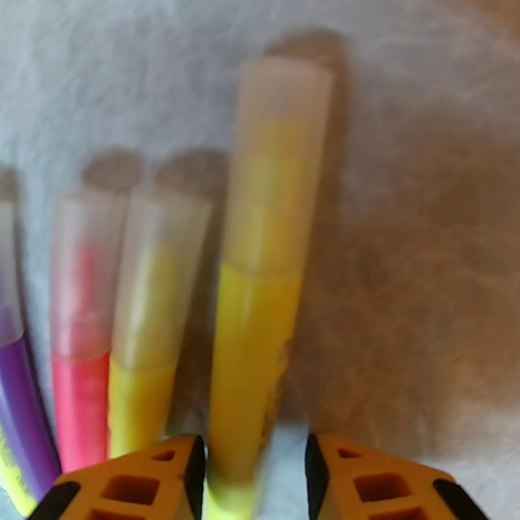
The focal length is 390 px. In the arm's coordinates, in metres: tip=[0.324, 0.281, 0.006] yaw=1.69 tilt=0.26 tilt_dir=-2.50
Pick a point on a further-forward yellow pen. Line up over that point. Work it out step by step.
Further-forward yellow pen: at (253, 320)
Going straight down, the gripper lands at: (253, 440)
Offset right in the image ≈ 0.002 m
Offset up in the image ≈ 0.039 m
Image right, in the arm's axes = (cos(yaw), sin(yaw)) = (cos(1.69), sin(1.69)) = (-0.119, 0.993)
Image up, in the arm's axes = (-sin(yaw), cos(yaw)) = (-0.993, -0.119)
Move = offset right × image right + offset up × image up = 0.002 × (-0.119, 0.993) + 0.039 × (-0.993, -0.119) = (-0.039, -0.003) m
Goal = tip + move = (0.324, 0.281) + (-0.039, -0.003) = (0.285, 0.278) m
Distance to move = √((-0.039)² + (-0.003)²) = 0.039 m
Lined up already (within 0.02 m)? 0.039 ≥ 0.02, so no
